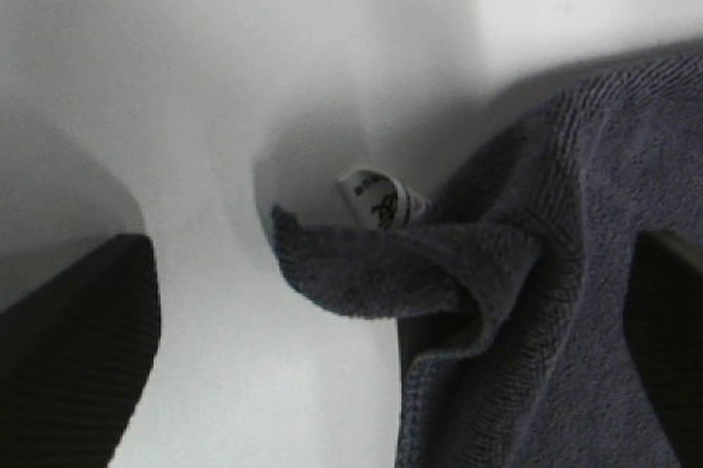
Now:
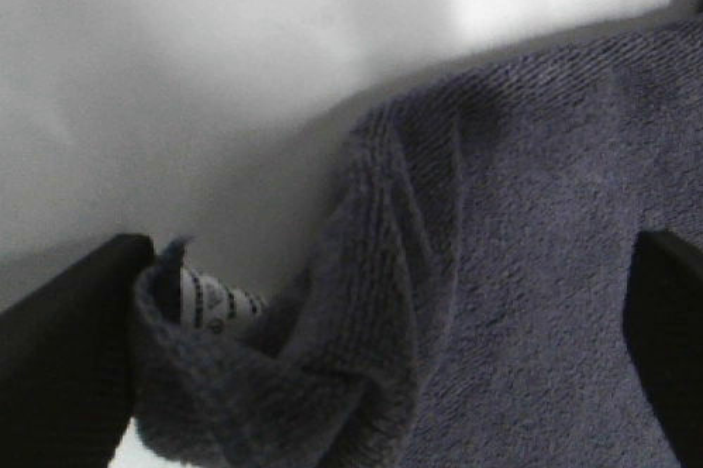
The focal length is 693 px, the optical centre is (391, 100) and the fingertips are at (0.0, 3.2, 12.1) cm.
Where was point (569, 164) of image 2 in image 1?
out of view
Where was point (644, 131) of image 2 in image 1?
out of view
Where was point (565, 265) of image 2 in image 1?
out of view
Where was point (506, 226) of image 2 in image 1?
[669, 194]
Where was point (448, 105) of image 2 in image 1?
[652, 84]
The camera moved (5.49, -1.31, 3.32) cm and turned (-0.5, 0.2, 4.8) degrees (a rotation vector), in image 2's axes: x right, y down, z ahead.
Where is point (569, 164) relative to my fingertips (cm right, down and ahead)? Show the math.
Same point in image 1: out of view, so can't triangulate
Estimated depth ~ 18.1 cm
Right of the camera = (x - centre x) * depth / focal length = (569 - 391) * 18.1 / 693 = 4.6 cm
Down from the camera = (y - centre y) * depth / focal length = (164 - 100) * 18.1 / 693 = 1.7 cm
From the fingertips = (right, down, depth) - fingertips = (4.6, 1.7, 18.1) - (0.0, 3.2, 12.1) = (4.6, -1.5, 6.0) cm
Would the fingertips close on that exact spot? no
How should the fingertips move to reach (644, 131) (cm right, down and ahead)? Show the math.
Same point in image 1: out of view, so can't triangulate
Estimated depth ~ 19.4 cm
Right of the camera = (x - centre x) * depth / focal length = (644 - 391) * 19.4 / 693 = 7.1 cm
Down from the camera = (y - centre y) * depth / focal length = (131 - 100) * 19.4 / 693 = 0.9 cm
From the fingertips = (right, down, depth) - fingertips = (7.1, 0.9, 19.4) - (0.0, 3.2, 12.1) = (7.1, -2.3, 7.3) cm
Would the fingertips close on that exact spot? no
